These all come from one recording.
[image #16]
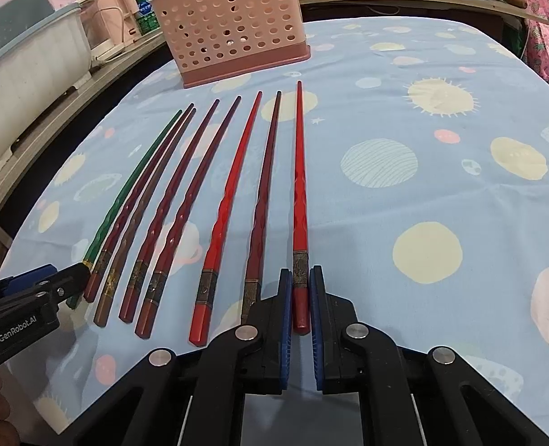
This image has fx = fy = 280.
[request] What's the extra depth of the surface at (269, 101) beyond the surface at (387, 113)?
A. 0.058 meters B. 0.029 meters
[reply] A
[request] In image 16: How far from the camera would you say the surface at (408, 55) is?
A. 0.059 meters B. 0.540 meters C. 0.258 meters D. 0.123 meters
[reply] C
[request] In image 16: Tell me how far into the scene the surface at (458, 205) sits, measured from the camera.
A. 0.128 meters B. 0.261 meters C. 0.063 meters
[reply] A
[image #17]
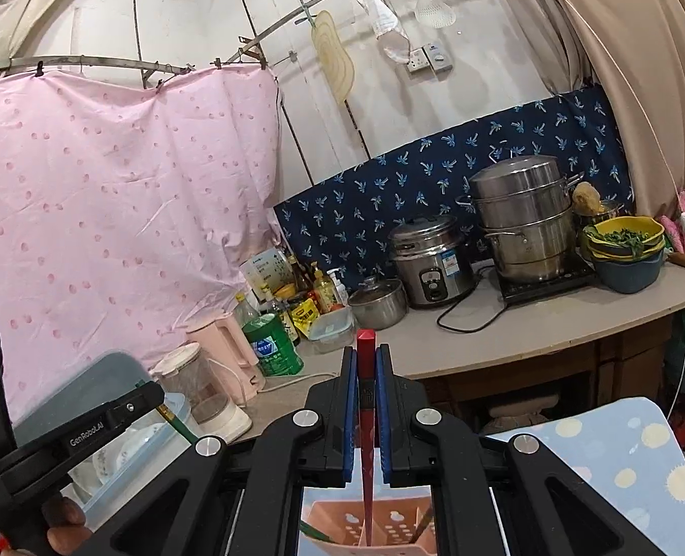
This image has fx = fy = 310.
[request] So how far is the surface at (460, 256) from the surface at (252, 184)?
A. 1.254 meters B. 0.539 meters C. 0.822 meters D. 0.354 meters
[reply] C
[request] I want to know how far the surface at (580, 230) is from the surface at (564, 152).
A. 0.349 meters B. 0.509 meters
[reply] A
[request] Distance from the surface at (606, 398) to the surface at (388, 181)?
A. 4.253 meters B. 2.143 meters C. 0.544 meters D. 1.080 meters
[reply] D
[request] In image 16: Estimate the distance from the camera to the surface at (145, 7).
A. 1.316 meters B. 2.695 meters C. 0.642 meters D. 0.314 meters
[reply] C
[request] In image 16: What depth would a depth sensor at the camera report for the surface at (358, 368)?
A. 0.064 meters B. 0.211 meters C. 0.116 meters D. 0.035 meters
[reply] A
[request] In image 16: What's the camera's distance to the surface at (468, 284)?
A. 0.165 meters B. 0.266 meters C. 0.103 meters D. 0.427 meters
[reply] C
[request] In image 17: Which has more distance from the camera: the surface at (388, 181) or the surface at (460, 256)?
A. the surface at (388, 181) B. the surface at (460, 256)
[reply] A
